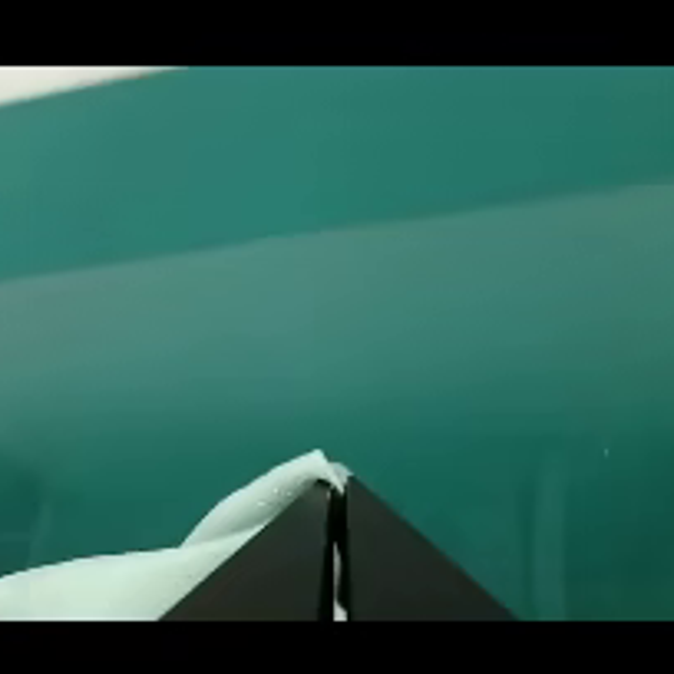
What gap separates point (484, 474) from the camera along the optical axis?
0.546m

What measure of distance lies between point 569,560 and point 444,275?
0.816 ft

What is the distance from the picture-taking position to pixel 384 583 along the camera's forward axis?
0.112m

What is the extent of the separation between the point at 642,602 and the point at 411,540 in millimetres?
405

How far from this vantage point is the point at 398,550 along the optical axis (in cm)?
12.4

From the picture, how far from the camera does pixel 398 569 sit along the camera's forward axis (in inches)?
4.56

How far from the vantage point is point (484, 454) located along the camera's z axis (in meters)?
0.555

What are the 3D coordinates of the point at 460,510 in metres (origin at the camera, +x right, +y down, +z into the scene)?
(0.087, 0.122, 0.532)

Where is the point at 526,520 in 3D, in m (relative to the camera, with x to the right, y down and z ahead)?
(0.129, 0.125, 0.517)

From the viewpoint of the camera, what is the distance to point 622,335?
1.906 feet

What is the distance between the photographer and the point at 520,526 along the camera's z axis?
51.5cm

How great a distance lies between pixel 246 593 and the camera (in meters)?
0.108

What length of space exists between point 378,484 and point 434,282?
0.179 metres

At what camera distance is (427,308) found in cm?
62.9

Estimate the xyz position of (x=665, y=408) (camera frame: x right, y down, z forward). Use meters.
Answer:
(0.228, 0.050, 0.539)
